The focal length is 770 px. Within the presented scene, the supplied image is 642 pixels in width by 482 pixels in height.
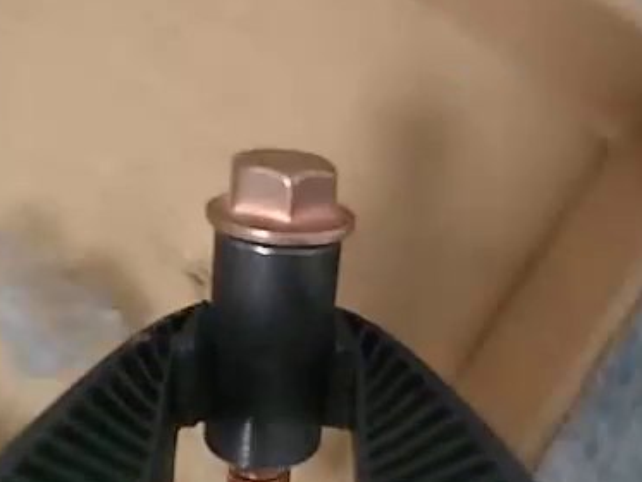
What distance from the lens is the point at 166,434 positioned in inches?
4.14

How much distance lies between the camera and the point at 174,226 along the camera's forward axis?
0.18m

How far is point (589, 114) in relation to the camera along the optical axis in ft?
0.60

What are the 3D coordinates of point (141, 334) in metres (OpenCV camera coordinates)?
(-0.027, 0.014, 0.119)

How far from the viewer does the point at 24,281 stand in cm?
17.7

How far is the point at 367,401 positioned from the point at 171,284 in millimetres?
80

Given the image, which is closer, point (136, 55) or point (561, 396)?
point (561, 396)

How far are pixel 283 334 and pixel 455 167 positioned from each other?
0.08 metres

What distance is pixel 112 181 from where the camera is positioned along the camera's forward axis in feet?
0.59

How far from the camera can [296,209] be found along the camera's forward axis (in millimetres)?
111

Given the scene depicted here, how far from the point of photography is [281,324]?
11.5 cm

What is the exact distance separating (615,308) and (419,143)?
0.06 m

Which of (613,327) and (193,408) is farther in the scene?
(613,327)

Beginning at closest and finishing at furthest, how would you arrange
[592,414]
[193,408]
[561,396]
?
[193,408], [561,396], [592,414]

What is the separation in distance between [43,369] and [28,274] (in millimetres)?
22

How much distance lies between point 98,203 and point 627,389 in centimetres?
12.8

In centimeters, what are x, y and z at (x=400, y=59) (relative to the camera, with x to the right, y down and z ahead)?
(1.9, -4.4, 18.4)

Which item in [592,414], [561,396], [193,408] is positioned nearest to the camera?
[193,408]

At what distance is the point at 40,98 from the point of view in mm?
182

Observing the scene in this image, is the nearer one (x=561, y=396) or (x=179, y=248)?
(x=561, y=396)

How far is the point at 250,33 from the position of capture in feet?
0.60

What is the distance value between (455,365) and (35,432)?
0.346 feet

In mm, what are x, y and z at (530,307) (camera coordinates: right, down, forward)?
(45, 14, 169)
